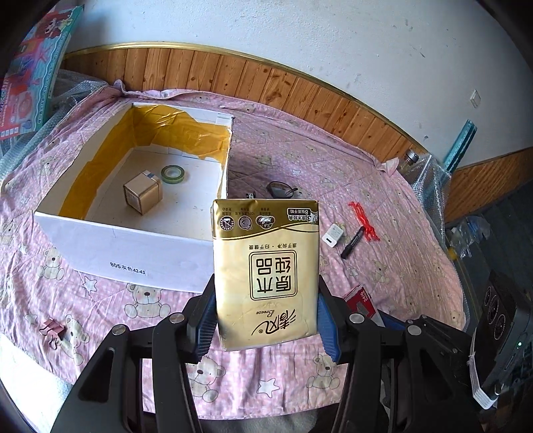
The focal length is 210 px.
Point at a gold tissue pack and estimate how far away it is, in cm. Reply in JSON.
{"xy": [265, 242], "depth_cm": 9.2}
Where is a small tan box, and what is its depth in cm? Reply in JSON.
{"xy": [143, 191], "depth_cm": 26.9}
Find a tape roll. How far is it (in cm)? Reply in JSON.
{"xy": [171, 173], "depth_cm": 36.3}
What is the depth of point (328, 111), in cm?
68.1
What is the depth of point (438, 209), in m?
0.746
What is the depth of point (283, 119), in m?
0.699
